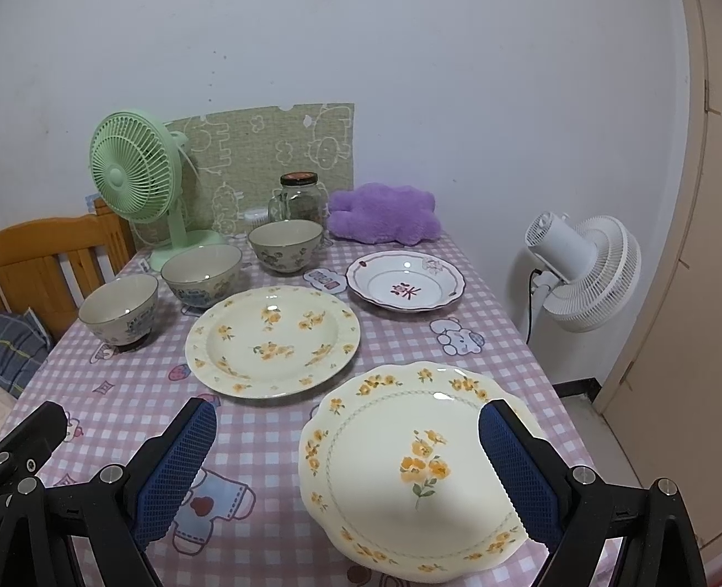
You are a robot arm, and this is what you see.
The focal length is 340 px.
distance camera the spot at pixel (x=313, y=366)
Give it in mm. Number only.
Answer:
333
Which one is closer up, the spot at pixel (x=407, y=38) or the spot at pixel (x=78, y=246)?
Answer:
spot at pixel (x=407, y=38)
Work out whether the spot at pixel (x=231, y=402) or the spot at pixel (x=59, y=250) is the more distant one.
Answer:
spot at pixel (x=59, y=250)
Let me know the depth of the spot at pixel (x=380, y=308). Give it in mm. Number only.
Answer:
483
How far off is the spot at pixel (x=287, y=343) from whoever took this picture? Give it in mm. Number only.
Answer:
406
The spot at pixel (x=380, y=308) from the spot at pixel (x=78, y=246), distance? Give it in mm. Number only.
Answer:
803
